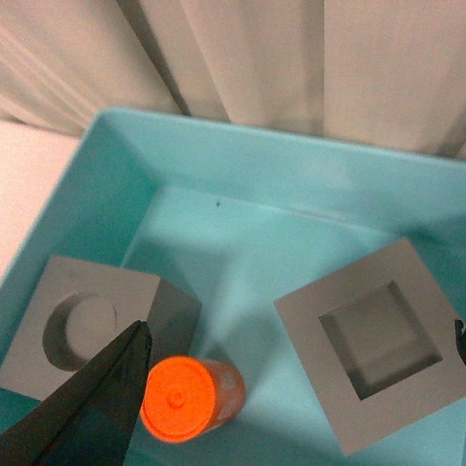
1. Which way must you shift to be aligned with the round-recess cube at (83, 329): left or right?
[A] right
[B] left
[B] left
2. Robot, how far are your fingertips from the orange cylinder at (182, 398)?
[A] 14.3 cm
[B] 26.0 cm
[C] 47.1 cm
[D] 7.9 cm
[A] 14.3 cm
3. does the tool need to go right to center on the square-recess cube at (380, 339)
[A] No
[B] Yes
[B] Yes
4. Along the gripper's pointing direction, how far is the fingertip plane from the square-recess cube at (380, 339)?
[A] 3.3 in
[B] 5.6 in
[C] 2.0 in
[A] 3.3 in
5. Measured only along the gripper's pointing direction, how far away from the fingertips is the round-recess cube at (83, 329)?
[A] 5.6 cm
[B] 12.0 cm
[B] 12.0 cm
